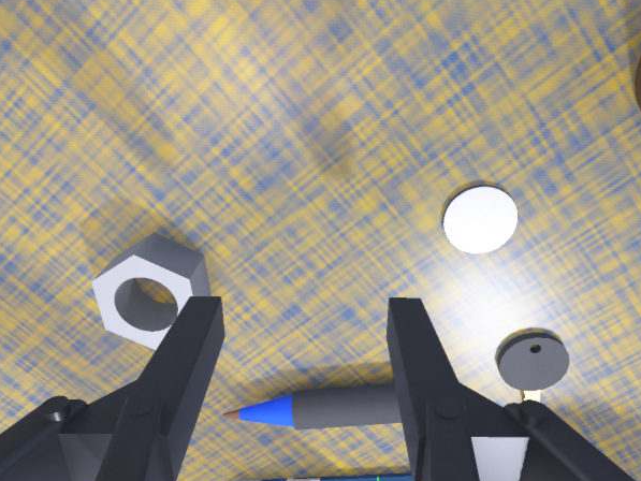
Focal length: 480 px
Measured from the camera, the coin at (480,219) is 0.153 m away.
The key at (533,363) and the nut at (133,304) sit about 0.145 m from each other.
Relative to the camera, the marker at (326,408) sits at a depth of 0.178 m.
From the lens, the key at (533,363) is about 0.175 m away.
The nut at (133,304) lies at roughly 0.167 m from the camera.
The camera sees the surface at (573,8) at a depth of 0.127 m.
